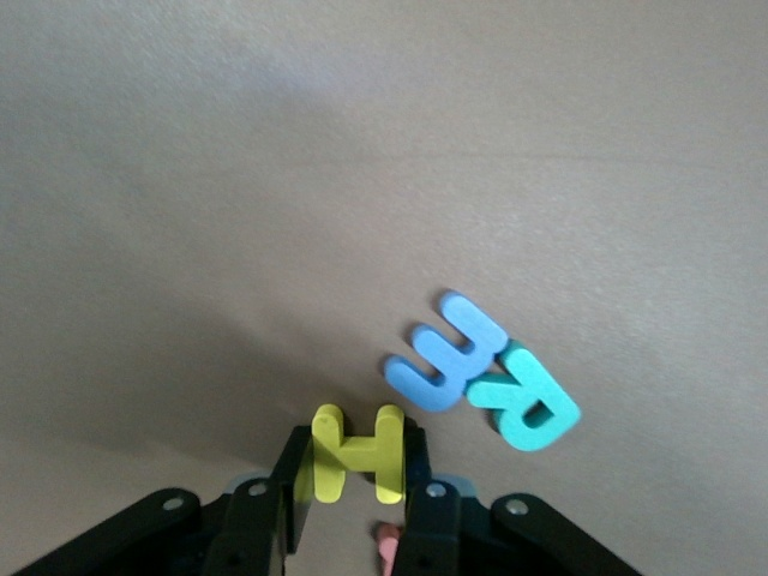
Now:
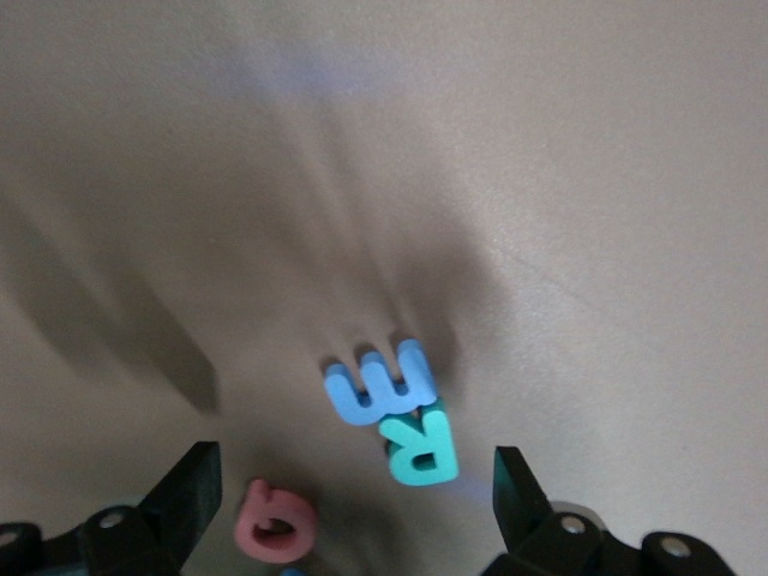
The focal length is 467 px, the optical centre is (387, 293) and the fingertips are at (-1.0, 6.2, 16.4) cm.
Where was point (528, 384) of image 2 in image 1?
[595, 276]
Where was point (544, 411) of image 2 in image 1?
[631, 296]
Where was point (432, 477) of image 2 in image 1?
[555, 428]
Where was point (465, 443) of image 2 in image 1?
[567, 372]
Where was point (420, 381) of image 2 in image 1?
[480, 327]
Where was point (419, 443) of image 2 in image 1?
[519, 396]
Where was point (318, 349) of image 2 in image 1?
[367, 353]
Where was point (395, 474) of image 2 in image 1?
[515, 444]
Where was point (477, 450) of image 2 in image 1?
[585, 376]
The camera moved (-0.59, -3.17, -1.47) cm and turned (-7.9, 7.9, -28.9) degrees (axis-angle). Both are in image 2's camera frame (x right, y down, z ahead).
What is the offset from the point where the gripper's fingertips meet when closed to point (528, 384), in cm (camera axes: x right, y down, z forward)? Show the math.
Match in image 1: (595, 276)
Lens distortion: small
Without the rotation = (595, 276) rotated by (7.9, -7.9, 28.9) degrees = (523, 299)
Disparity in y = 299 - 384 = -85 px
Pixels from centre = 299 - 293 = 6 px
Depth = (focal length × move down - pixels from centre × move ahead) / disparity = (467 × (-3.17) - 6 × (-1.47)) / (-85) = (-1480.39 - (-8.82)) / (-85) = -1471.57 / (-85) = 17.3 cm
Right of the camera = (x - centre x) × depth / focal length = (528 - 387) × 17.3 / 467 = 5.2 cm
Down from the camera = (y - centre y) × depth / focal length = (384 - 293) × 17.3 / 467 = 3.4 cm
Offset = (right, down, depth) - fingertips = (5.2, 3.4, 17.3) - (-1.0, 6.2, 16.4) = (6.2, -2.8, 0.9) cm
Between the fingers? no
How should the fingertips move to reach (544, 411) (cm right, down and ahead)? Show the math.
Match in image 1: (631, 296)
Lens distortion: small
Without the rotation = (631, 296) rotated by (7.9, -7.9, 28.9) degrees = (541, 331)
Disparity in y = 331 - 411 = -80 px
Pixels from centre = 331 - 293 = 38 px
Depth = (focal length × move down - pixels from centre × move ahead) / disparity = (467 × (-3.17) - 38 × (-1.47)) / (-80) = (-1480.39 - (-55.86)) / (-80) = -1424.53 / (-80) = 17.8 cm
Right of the camera = (x - centre x) × depth / focal length = (544 - 387) × 17.8 / 467 = 6.0 cm
Down from the camera = (y - centre y) × depth / focal length = (411 - 293) × 17.8 / 467 = 4.5 cm
Offset = (right, down, depth) - fingertips = (6.0, 4.5, 17.8) - (-1.0, 6.2, 16.4) = (7.0, -1.7, 1.4) cm
Between the fingers? no
